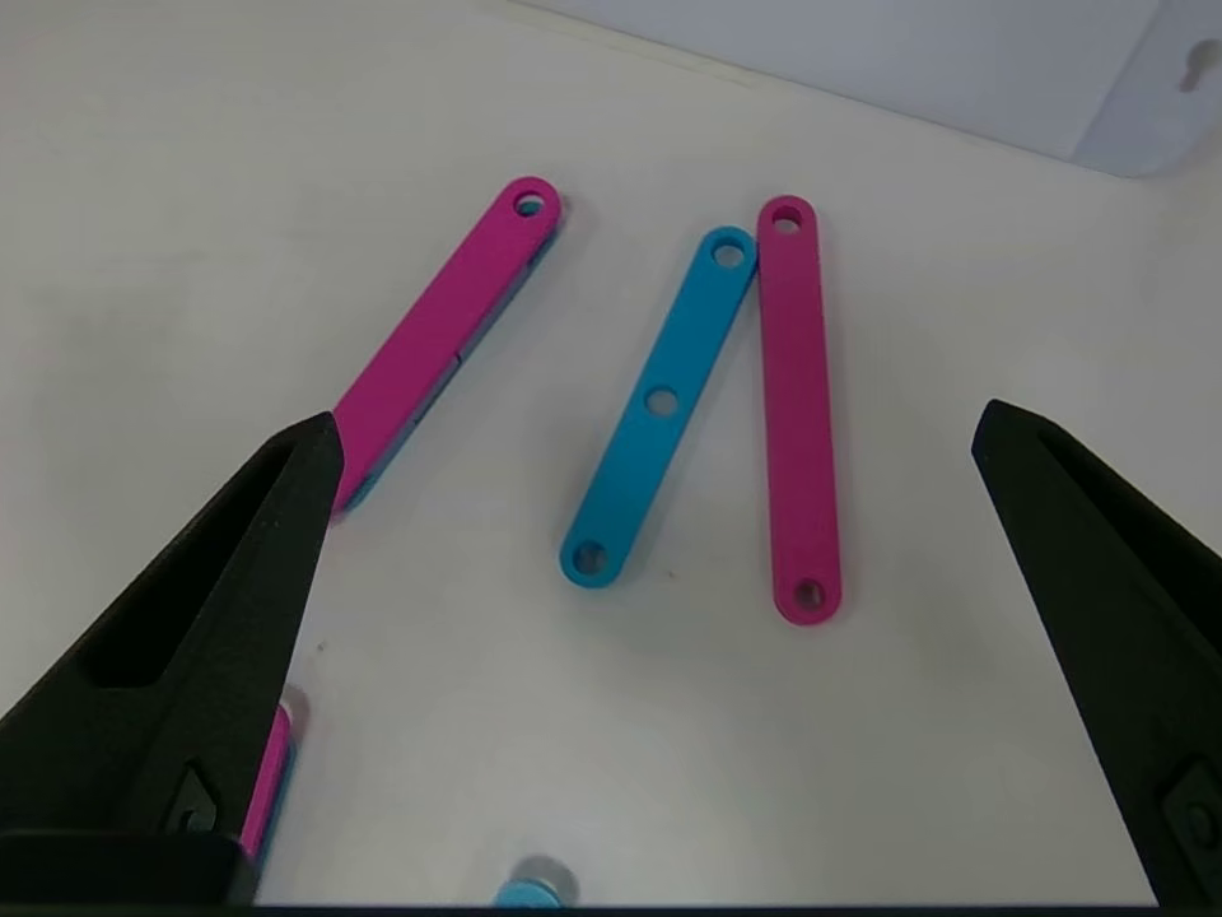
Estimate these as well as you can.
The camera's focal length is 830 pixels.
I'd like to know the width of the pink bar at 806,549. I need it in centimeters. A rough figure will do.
2 centimeters

